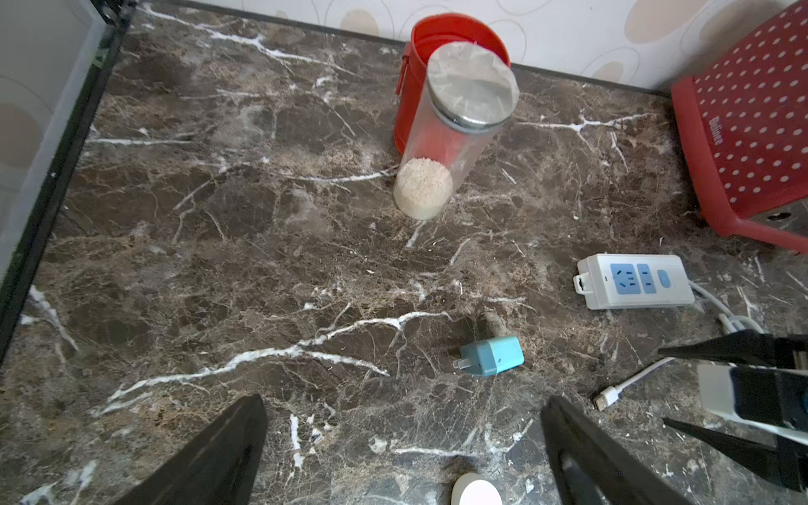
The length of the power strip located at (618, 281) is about 14.1cm.
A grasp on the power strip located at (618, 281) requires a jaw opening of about 6.0cm.
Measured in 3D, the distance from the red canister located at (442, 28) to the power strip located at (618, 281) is 32.2cm.
